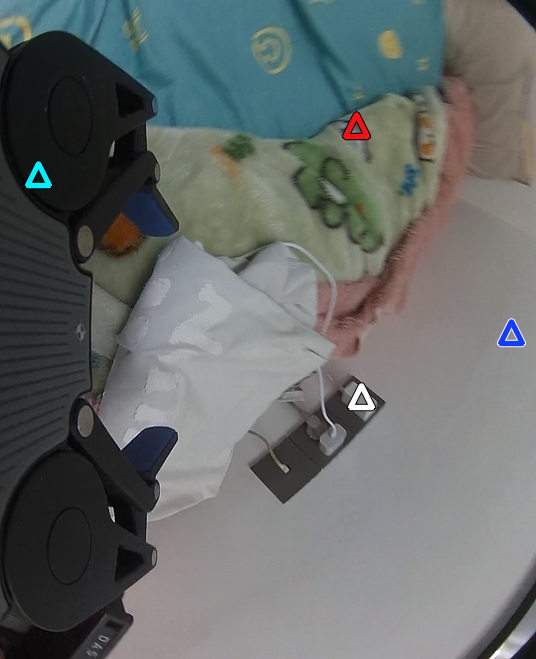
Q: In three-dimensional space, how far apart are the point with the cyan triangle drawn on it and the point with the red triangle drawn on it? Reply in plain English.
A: About 508 millimeters apart.
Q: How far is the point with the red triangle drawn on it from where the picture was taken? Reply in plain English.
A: It's 389 millimeters away.
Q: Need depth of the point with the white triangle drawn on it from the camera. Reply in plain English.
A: It's 502 millimeters away.
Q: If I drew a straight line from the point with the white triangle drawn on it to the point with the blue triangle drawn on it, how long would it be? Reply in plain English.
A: Approximately 457 millimeters.
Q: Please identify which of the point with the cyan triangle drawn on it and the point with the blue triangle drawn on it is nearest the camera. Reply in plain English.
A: Looks like the point with the cyan triangle drawn on it.
